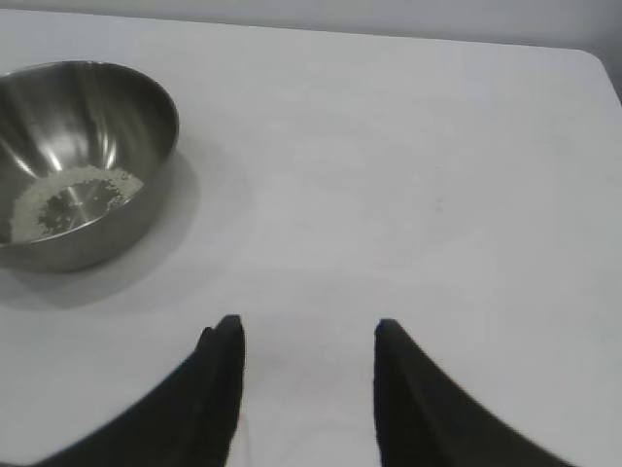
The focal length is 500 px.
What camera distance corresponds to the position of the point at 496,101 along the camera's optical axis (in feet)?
1.709

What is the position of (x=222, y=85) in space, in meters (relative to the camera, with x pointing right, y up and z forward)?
(-0.098, 0.146, 0.532)

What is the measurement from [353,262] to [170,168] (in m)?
0.152

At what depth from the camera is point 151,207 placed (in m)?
0.353

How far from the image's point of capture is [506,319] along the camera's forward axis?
0.354 m

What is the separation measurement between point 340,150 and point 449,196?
0.109 meters

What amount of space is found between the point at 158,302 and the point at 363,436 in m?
0.168

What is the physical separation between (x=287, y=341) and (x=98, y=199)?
0.203 m

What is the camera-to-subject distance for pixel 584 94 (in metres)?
0.532

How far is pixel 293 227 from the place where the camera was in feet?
1.329

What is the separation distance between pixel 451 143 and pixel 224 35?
0.305 meters

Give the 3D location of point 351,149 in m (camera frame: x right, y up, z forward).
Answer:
(0.035, 0.069, 0.469)

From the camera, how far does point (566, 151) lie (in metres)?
0.471

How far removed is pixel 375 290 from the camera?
0.367m

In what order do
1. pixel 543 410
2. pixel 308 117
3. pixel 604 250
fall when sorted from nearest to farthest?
pixel 543 410 → pixel 604 250 → pixel 308 117

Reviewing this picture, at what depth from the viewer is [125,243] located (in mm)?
359

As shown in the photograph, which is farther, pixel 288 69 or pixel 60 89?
pixel 288 69

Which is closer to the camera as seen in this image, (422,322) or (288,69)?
(422,322)

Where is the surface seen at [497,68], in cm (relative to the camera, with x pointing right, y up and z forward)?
(20.4, 17.2, 56.1)

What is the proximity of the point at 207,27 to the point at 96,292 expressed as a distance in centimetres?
38.0

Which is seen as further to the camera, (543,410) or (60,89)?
(60,89)

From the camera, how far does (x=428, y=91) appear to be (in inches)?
20.89

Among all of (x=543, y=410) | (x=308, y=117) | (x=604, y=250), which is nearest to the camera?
(x=543, y=410)
